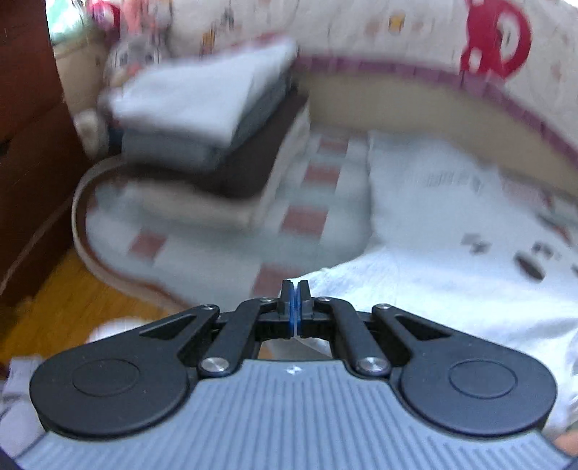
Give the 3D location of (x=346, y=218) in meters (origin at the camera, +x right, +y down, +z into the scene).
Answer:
(0.090, -0.020, 0.442)

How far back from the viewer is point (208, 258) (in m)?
0.391

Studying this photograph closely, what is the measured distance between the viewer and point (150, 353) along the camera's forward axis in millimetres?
61

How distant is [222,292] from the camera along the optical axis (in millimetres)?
351

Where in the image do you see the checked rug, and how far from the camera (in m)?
(202, 250), 0.402 m

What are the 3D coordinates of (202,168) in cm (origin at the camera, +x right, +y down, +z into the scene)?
(-11.7, -8.0, 33.1)

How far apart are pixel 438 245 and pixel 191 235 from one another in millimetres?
406

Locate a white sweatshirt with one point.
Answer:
(444, 275)

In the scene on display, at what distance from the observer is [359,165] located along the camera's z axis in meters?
0.545

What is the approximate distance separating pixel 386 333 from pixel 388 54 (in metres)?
0.585

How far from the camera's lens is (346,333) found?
0.077 metres

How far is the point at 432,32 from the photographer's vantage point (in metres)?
0.391

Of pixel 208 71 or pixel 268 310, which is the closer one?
pixel 268 310

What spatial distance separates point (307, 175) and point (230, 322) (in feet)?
1.510

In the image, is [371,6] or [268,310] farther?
[371,6]

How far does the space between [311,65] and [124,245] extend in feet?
1.773

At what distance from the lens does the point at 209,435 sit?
0.127 feet

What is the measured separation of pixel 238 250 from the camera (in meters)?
0.401
